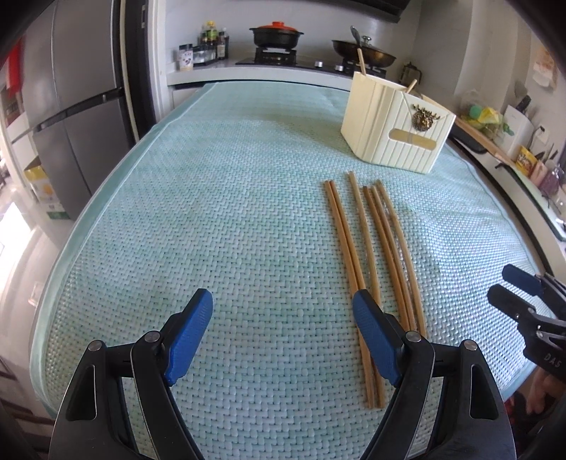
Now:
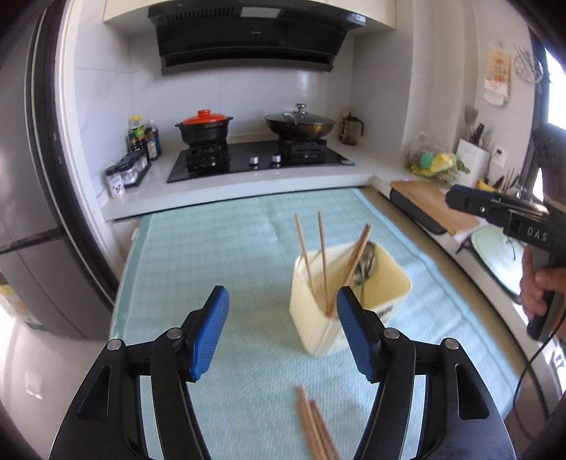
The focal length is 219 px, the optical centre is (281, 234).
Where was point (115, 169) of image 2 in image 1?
[189, 45]
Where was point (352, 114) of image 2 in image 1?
[413, 63]
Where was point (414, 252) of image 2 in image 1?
[456, 156]
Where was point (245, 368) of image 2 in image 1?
[288, 149]
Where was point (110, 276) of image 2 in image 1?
hidden
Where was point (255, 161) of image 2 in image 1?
[319, 65]
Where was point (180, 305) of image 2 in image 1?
[234, 114]
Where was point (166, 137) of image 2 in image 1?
[235, 45]
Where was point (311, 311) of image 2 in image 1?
[367, 92]
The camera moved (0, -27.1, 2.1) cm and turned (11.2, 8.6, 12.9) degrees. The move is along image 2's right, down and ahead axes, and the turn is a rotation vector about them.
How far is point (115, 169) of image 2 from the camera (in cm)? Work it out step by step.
In image 1: (189, 45)
Lens distortion: too large to triangulate
Estimated depth ~ 56.3 cm
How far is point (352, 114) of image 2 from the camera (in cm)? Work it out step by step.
In image 1: (413, 63)
Lens distortion: too large to triangulate
Estimated depth ~ 113.6 cm
